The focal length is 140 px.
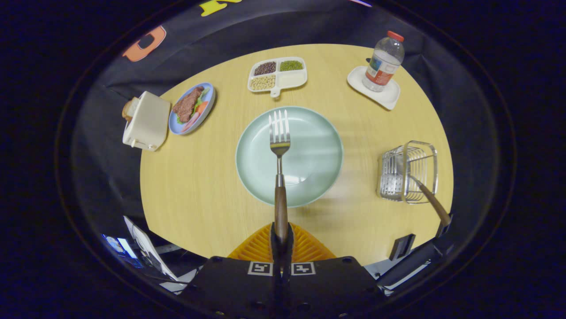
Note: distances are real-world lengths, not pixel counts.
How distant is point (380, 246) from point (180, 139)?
0.619 m

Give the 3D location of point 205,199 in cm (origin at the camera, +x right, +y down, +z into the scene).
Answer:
(-19.5, 10.3, 29.0)

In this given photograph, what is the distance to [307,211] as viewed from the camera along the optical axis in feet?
0.814

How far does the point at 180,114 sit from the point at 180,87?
1.014 ft

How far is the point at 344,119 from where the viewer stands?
0.884 feet

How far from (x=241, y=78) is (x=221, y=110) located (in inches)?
5.51

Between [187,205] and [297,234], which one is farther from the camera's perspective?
[187,205]

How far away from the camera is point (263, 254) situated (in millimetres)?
78

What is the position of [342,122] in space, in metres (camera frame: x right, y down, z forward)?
(0.115, -0.095, 0.269)

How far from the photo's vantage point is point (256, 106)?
0.314 metres

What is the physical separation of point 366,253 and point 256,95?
50.0 cm

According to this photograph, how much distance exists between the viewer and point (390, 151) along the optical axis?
7.87 inches

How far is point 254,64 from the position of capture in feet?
1.087

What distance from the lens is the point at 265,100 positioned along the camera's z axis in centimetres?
31.3

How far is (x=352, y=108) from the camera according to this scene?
10.67 inches

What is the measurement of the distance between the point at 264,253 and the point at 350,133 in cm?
27.0

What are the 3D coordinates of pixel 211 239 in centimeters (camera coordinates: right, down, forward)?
(-19.3, 22.7, 27.0)

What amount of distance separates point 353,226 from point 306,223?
0.301 ft

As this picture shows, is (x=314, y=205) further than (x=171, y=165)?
No

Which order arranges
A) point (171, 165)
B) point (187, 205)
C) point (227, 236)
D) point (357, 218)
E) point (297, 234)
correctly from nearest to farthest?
point (297, 234) → point (357, 218) → point (227, 236) → point (187, 205) → point (171, 165)

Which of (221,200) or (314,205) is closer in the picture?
(314,205)

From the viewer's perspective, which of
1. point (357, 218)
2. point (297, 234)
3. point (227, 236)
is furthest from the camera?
point (227, 236)

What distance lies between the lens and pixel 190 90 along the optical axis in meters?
0.340
